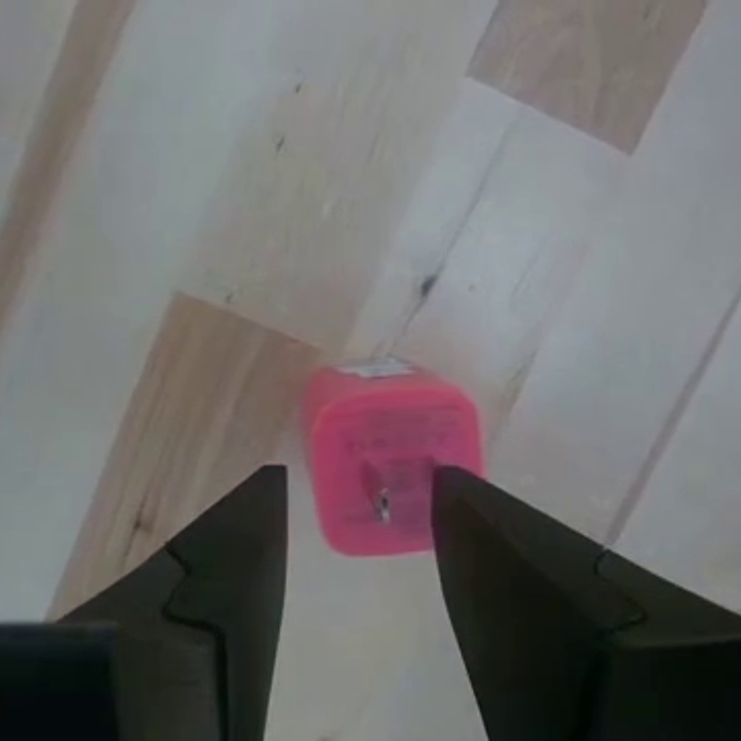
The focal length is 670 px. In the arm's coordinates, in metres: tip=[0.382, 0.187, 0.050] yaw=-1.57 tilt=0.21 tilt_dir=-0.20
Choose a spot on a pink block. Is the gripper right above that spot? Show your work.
Pink block: pixel (390, 418)
Going straight down, the gripper lands at: (349, 452)
Offset right in the image ~ 0.008 m
Offset up in the image ~ 0.007 m
Image right, in the arm's axes = (cos(yaw), sin(yaw)) = (cos(-1.57), sin(-1.57)) = (0.001, -1.000)
Image up, in the arm's axes = (-sin(yaw), cos(yaw)) = (1.000, 0.001)
Move = offset right * image right + offset up * image up = 0.008 * (0.001, -1.000) + 0.007 * (1.000, 0.001) = (0.007, -0.008) m
Target = tip + move = (0.382, 0.187) + (0.007, -0.008) = (0.389, 0.179) m
Distance to move = sqrt(0.007**2 + (-0.008)**2) = 0.011 m
Lined up (within 0.02 m)? 0.011 < 0.02, so yes
